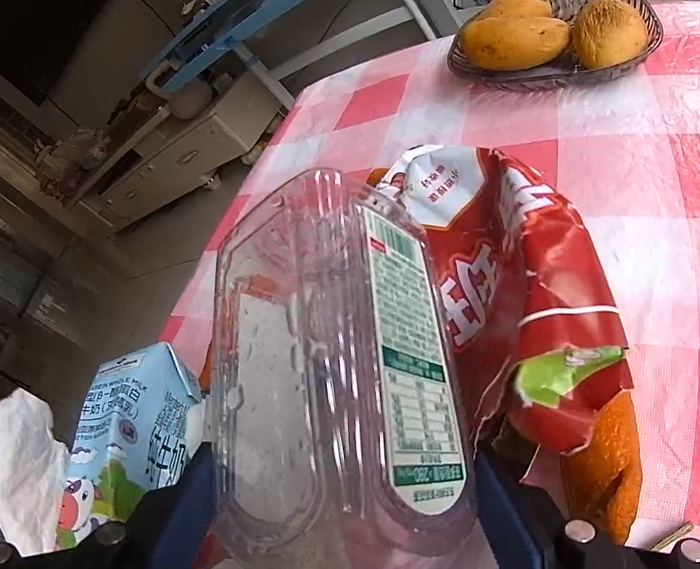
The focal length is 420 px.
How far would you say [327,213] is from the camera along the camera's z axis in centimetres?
11.8

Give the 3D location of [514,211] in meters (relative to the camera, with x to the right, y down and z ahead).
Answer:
(0.047, -0.022, 0.114)

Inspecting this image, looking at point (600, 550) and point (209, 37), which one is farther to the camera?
point (209, 37)

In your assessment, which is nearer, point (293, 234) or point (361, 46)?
point (293, 234)

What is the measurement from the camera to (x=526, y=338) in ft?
0.317

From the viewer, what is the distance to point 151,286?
1549 millimetres

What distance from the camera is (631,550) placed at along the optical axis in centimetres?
6.0

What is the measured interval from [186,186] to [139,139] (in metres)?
0.309

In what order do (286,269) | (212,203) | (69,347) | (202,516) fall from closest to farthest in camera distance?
(202,516) < (286,269) < (212,203) < (69,347)

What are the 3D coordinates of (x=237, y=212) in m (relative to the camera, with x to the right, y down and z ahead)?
(-0.088, -0.059, 0.322)

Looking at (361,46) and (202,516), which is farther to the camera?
(361,46)

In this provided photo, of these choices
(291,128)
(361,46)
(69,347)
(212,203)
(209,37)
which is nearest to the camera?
(291,128)

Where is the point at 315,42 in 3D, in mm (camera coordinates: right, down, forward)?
(-120, -888, 1348)

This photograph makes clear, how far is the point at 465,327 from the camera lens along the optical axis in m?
0.130

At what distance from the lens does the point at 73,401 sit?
4.865 ft

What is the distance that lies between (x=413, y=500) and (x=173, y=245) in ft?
5.700

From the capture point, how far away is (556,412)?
0.090 m

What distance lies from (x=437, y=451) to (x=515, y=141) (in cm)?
16.7

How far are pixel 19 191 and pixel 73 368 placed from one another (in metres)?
2.544

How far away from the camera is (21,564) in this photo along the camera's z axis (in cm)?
5.3

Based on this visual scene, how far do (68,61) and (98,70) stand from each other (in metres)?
0.220

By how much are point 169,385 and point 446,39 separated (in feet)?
1.109

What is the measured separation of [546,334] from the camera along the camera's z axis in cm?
9.4
